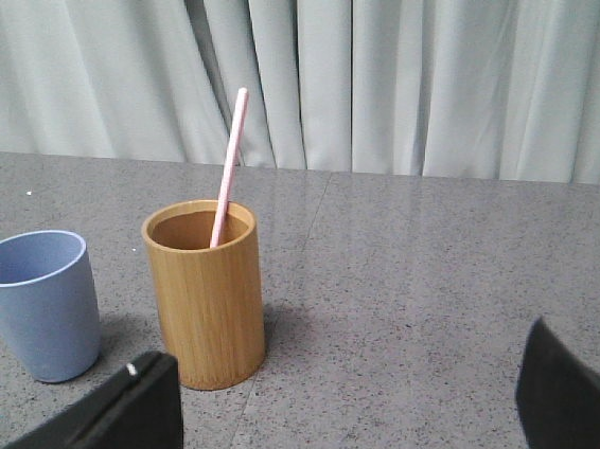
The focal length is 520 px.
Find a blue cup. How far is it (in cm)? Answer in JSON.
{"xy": [50, 330], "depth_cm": 39.0}
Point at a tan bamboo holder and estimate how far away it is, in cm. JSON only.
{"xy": [208, 288], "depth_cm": 36.9}
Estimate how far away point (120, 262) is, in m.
0.582
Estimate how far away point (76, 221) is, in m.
0.662
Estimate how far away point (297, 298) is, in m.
0.524
